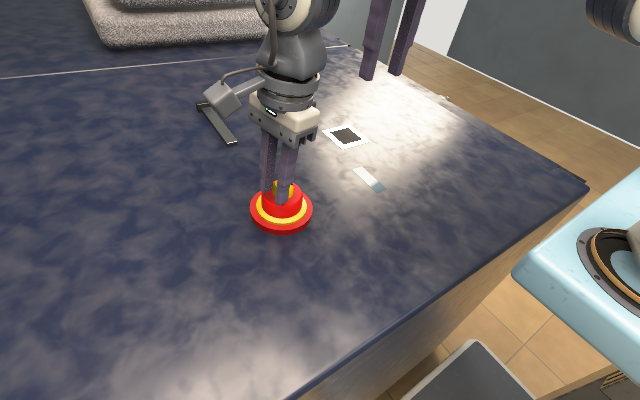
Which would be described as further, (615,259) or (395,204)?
(395,204)

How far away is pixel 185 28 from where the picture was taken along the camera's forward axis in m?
0.91

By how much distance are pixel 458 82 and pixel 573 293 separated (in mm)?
3860

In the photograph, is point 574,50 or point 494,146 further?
point 574,50

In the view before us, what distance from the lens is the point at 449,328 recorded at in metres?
0.96

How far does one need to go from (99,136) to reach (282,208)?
0.41 meters

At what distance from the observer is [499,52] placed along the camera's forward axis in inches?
146.97

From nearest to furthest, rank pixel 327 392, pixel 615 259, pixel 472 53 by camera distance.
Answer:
1. pixel 615 259
2. pixel 327 392
3. pixel 472 53

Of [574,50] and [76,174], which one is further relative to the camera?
[574,50]

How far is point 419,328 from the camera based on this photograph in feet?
1.74

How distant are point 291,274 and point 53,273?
0.29m

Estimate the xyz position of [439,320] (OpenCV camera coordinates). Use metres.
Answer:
(0.243, 0.245, 0.632)

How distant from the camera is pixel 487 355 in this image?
1.09 meters

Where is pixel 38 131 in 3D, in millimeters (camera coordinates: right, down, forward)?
(-519, -126, 574)

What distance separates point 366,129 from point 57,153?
0.60 m

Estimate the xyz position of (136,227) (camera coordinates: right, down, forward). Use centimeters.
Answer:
(-26.4, 4.0, 44.7)

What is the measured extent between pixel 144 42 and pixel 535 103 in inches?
153.99

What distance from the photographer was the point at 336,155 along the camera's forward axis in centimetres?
64.0

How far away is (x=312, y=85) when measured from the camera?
0.33m

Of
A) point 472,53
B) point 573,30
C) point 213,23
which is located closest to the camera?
point 213,23

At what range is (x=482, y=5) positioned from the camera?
372.9 centimetres

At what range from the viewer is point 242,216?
488 millimetres

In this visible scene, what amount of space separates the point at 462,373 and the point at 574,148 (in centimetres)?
272.3
